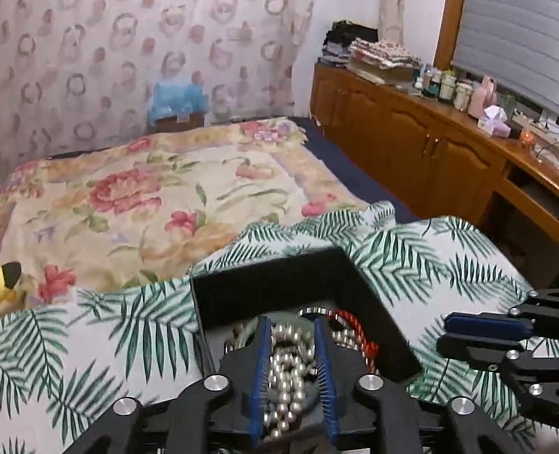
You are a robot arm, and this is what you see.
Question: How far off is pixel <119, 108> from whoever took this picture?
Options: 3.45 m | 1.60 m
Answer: 1.60 m

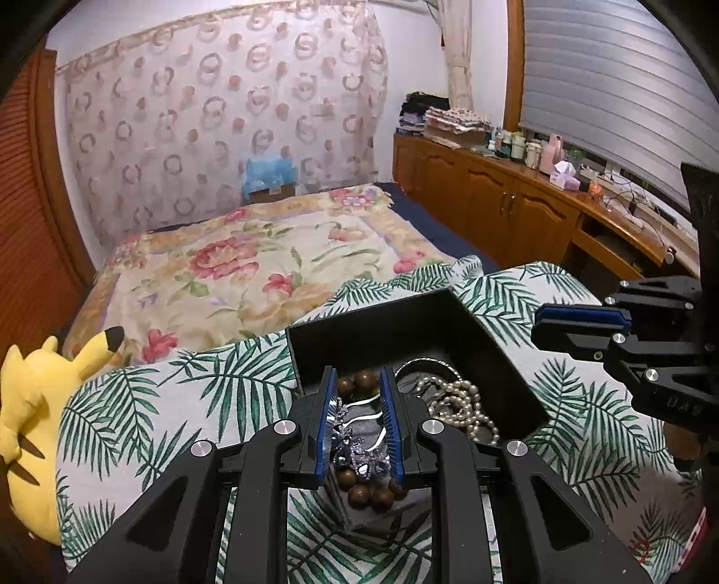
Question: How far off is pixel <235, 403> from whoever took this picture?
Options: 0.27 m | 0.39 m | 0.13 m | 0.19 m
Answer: 0.19 m

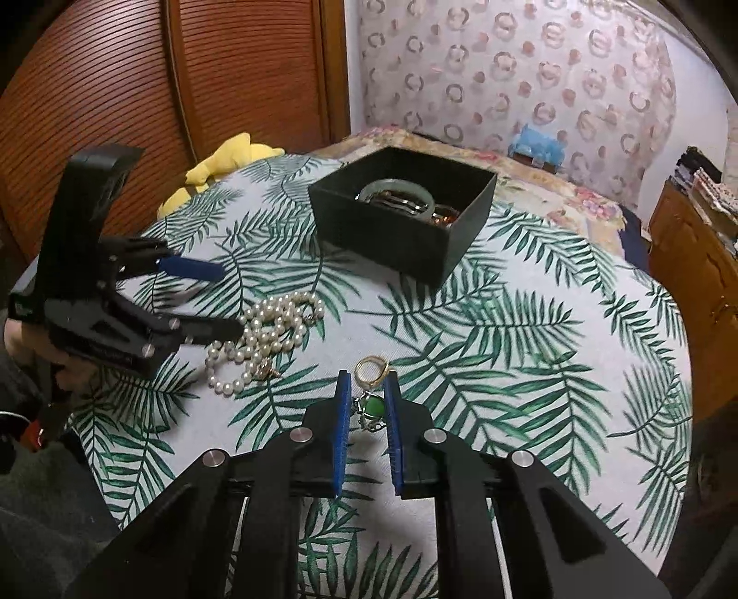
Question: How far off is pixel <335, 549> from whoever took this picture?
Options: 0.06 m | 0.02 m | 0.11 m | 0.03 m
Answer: 0.11 m

